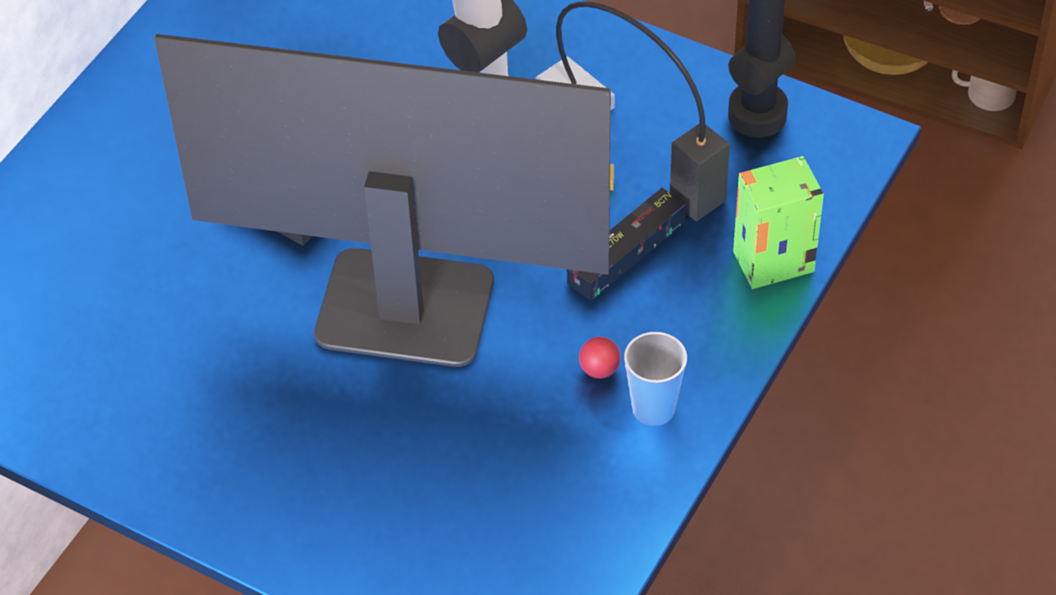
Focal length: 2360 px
distance camera to the monitor near 394,179 (metres) = 2.9
the cup near 655,376 / the monitor near 394,179 distance (metres) = 0.4
the point at 813,319/the cup near 655,376 closer to camera = cup near 655,376
